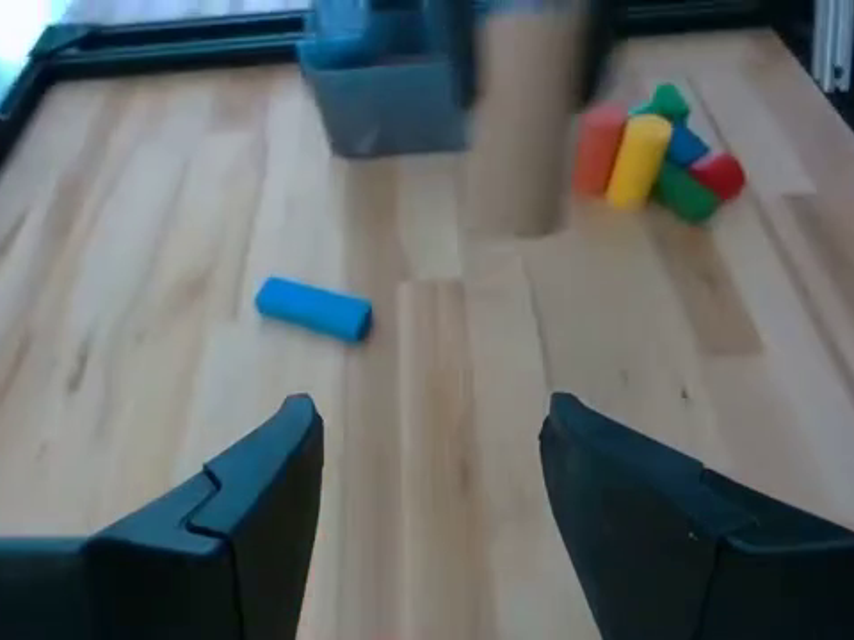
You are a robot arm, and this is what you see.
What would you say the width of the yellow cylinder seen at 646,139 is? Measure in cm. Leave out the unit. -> 2.9
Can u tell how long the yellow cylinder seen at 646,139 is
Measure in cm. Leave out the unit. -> 6.7
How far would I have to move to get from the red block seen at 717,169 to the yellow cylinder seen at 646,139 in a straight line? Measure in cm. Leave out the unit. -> 7.3
